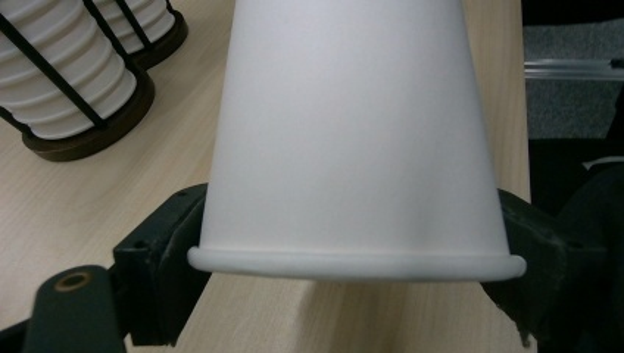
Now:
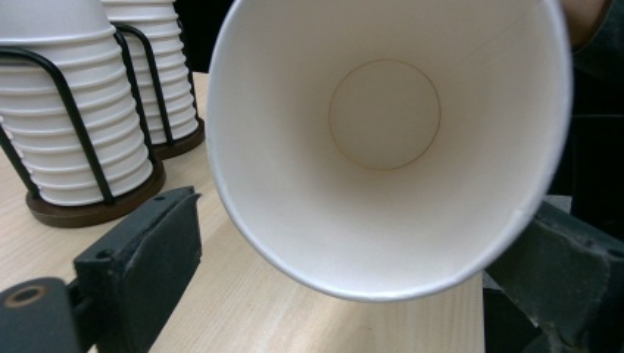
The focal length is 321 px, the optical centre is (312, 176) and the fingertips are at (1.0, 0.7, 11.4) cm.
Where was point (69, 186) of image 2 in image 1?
[54, 116]
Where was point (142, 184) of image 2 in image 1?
[129, 100]
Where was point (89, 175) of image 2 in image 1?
[67, 102]
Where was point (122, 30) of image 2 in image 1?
out of view
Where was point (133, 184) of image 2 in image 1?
[119, 102]
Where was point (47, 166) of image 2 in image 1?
[22, 101]
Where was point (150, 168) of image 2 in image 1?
[133, 80]
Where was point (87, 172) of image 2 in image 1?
[64, 98]
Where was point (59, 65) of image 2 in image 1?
out of view
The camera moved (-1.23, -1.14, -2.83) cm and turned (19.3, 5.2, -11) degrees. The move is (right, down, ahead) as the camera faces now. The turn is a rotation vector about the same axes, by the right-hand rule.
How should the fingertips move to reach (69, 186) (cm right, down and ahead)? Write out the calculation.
Same point in image 1: (54, 116)
Lens distortion: small
With the camera's turn undone = (54, 116) rotated by (-19.3, -5.2, 11) degrees = (19, 171)
Disparity in x = 19 - 69 = -50 px
Pixels from centre = 19 - 312 = -293 px
Depth = (focal length * move right - pixels from centre * move ahead) / disparity = (321 * (-1.23) - (-293) * (-2.83)) / (-50) = (-394.83 - 829.19) / (-50) = -1224.02 / (-50) = 24.5 cm
Right of the camera: about -18.8 cm
Down from the camera: about 0.7 cm
From the fingertips = (right, down, depth) - fingertips = (-18.8, 0.7, 24.5) - (1.0, 0.7, 11.4) = (-19.8, 0.0, 13.1) cm
Between the fingers? no
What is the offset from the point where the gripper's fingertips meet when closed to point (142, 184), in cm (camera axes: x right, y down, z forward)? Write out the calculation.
Same point in image 1: (129, 100)
Lens distortion: small
With the camera's turn undone = (129, 100) rotated by (-19.3, -5.2, 11) degrees = (105, 171)
Disparity in x = 105 - 142 = -37 px
Pixels from centre = 105 - 312 = -207 px
Depth = (focal length * move right - pixels from centre * move ahead) / disparity = (321 * (-1.23) - (-207) * (-2.83)) / (-37) = (-394.83 - 585.81) / (-37) = -980.64 / (-37) = 26.5 cm
Right of the camera: about -14.2 cm
Down from the camera: about 0.6 cm
From the fingertips = (right, down, depth) - fingertips = (-14.2, 0.6, 26.5) - (1.0, 0.7, 11.4) = (-15.2, -0.1, 15.1) cm
Between the fingers? no
